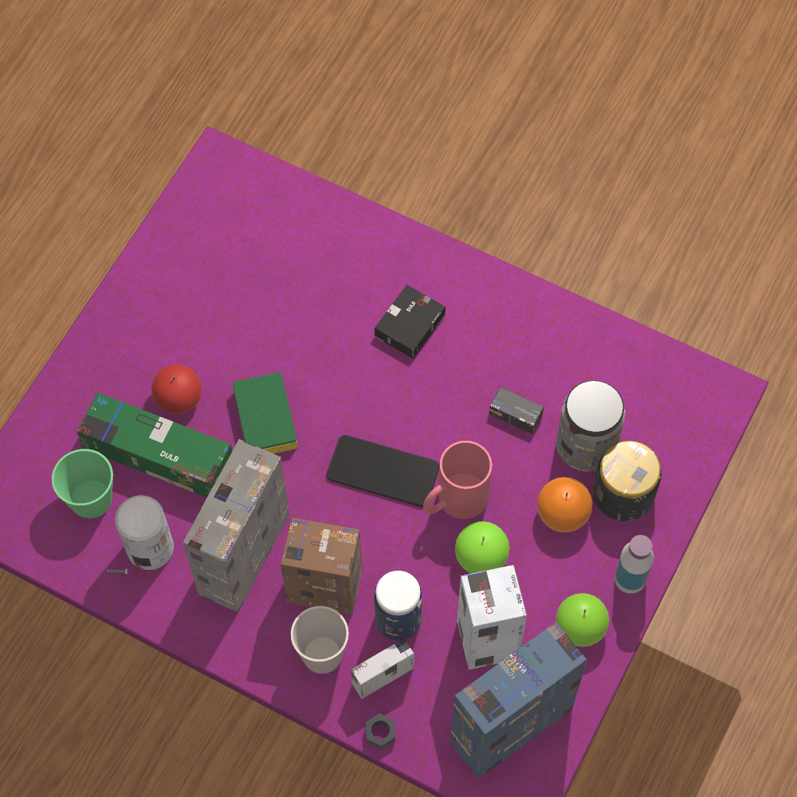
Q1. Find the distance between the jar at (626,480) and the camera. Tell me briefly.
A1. Approximately 2.6 metres.

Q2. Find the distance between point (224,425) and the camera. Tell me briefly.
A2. Approximately 2.7 metres.

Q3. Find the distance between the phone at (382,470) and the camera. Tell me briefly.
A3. Approximately 2.7 metres.

